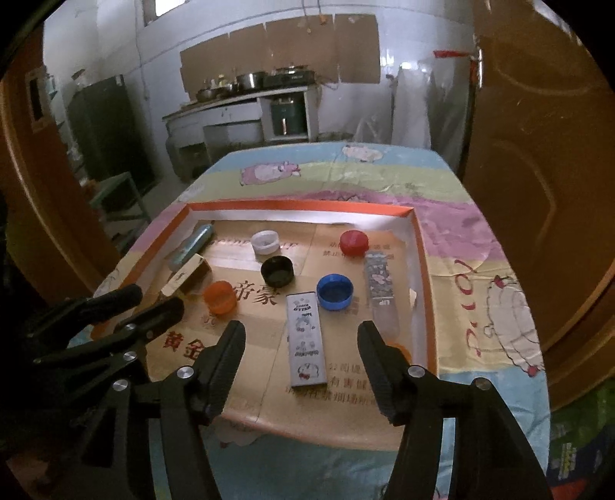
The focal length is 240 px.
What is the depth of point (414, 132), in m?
1.067
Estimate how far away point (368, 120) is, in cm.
111.9
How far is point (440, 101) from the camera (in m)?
1.097
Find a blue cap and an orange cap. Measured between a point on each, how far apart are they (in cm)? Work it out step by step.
Blue cap: at (334, 289), depth ≈ 19.5 cm
Orange cap: at (218, 295), depth ≈ 20.3 cm
Offset in the image plane ≈ 10.1 cm
Depth offset = 20.3 − 19.5 = 0.8 cm
Distance = √(offset in the image plane² + depth offset²) = √(10.1² + 0.8²) = 10.1 cm
